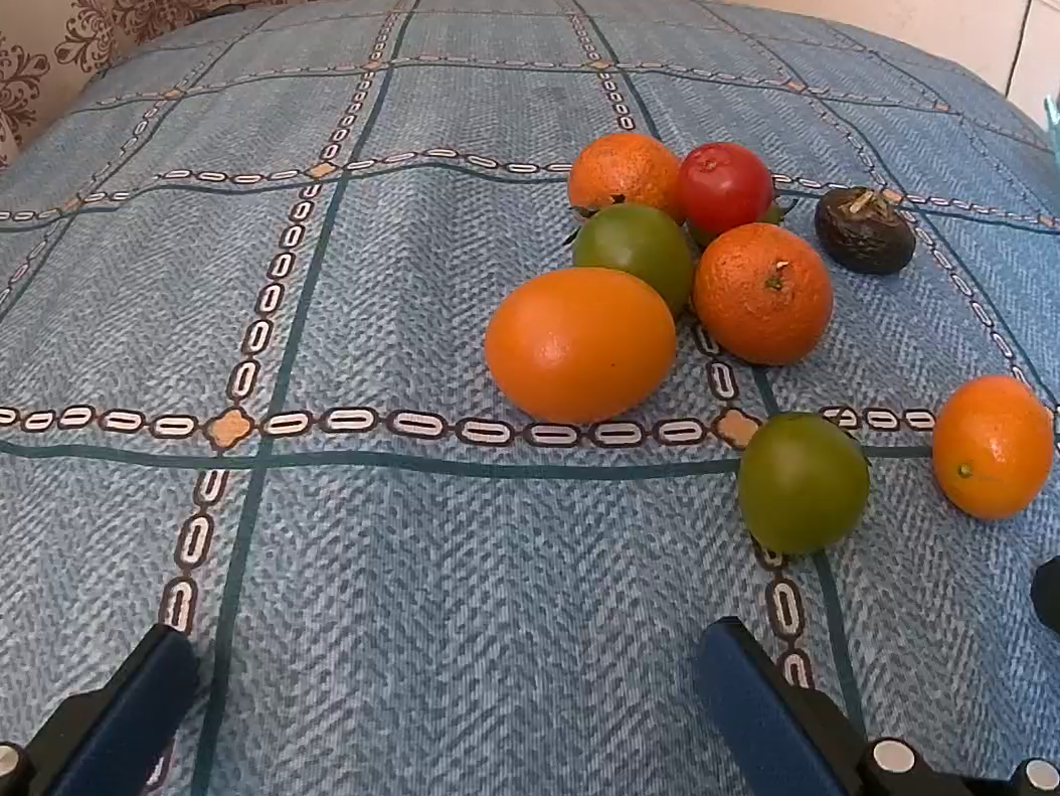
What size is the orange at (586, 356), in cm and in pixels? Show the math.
Actual size ~ 3.5 cm
Edges: (551, 272), (611, 417)
Size in the image = sqrt((611 - 551)**2 + (417 - 272)**2) = 157 px
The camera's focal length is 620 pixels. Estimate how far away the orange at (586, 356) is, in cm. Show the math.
Distance = focal length * actual size / size in the image = 620 * 3.5 / 157 = 13.8 cm
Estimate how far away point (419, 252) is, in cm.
18.5
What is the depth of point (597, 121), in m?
0.248
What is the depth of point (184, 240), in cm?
20.1
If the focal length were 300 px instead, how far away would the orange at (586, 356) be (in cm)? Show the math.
Distance = focal length * actual size / size in the image = 300 * 3.5 / 157 = 6.7 cm
